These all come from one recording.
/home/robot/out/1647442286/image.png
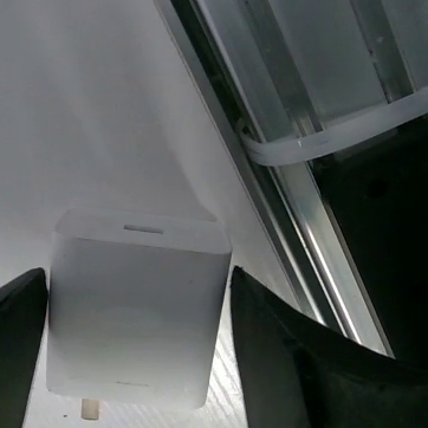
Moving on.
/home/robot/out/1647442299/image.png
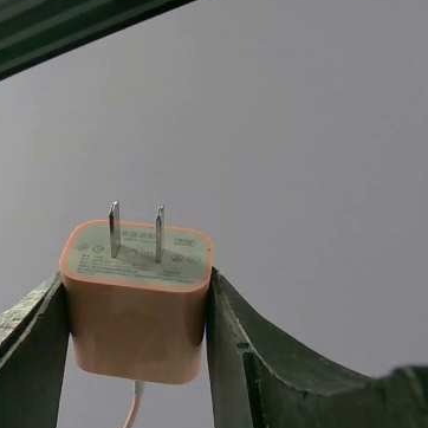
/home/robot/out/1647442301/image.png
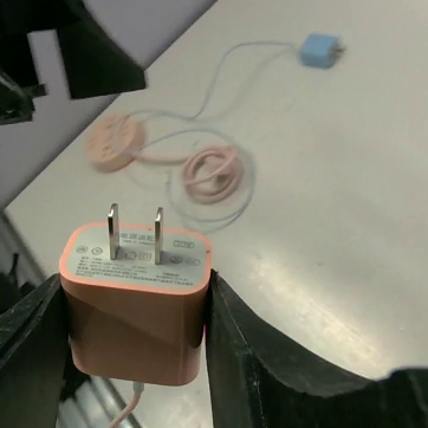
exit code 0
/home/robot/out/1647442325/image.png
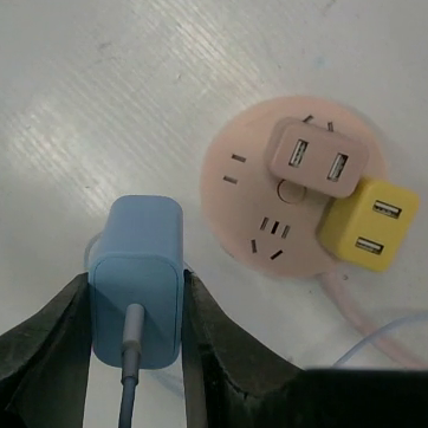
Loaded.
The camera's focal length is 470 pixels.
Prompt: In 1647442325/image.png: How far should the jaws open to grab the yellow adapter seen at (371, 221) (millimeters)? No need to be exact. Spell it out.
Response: Thirty-eight millimetres

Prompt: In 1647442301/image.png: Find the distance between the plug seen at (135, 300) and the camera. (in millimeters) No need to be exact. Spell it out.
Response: One hundred twenty-three millimetres

